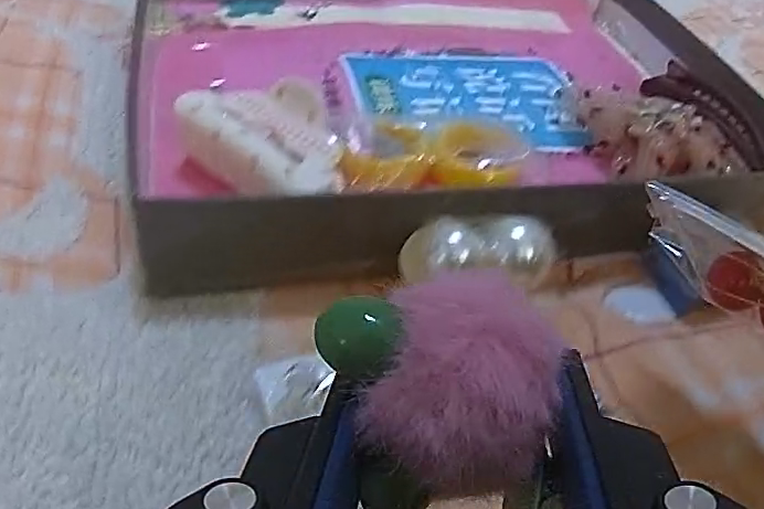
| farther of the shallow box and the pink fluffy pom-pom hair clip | The shallow box. |
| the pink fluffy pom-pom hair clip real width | 3.2 cm. |
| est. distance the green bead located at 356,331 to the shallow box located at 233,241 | 11.1 cm. |
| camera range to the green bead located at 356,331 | 9.9 cm. |
